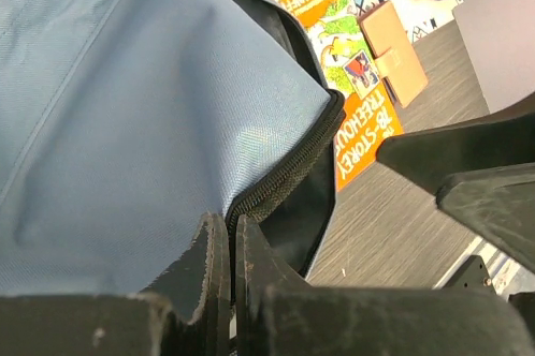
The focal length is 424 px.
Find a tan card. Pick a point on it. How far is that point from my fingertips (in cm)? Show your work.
Where the fingertips would meet: pixel (230, 224), depth ≈ 14.9 cm
Tan card: pixel (392, 52), depth ≈ 45.1 cm
Forward = object depth - fingertip depth = 45.1 - 14.9 = 30.2 cm
Right of the fingertips ≈ 16.7 cm
Down from the fingertips ≈ -14.8 cm
Total distance = sqrt(forward^2 + right^2 + down^2) = sqrt(30.2^2 + 16.7^2 + (-14.8)^2) = 37.5 cm
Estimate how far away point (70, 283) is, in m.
0.204
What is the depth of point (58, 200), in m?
0.217
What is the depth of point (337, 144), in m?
0.393
